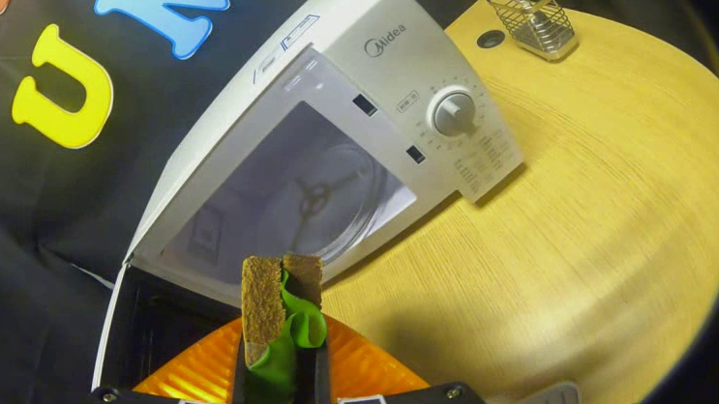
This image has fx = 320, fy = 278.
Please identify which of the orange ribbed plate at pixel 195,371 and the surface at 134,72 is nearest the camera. orange ribbed plate at pixel 195,371
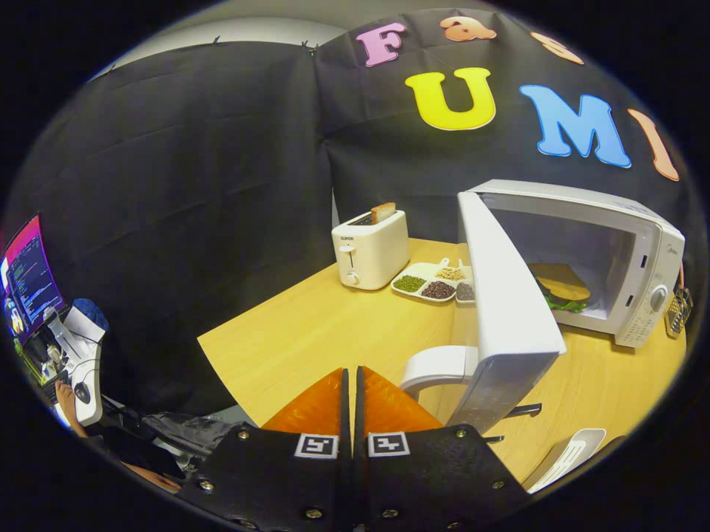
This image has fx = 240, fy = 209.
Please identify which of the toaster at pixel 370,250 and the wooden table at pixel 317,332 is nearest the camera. wooden table
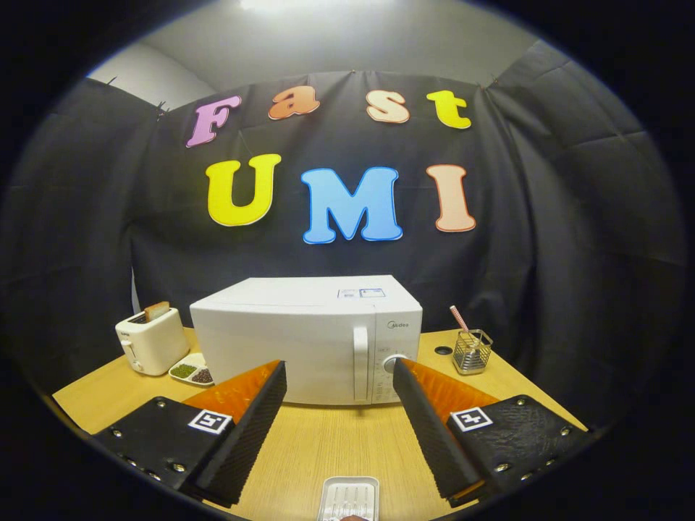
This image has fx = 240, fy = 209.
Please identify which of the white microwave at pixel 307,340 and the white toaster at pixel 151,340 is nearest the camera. white microwave
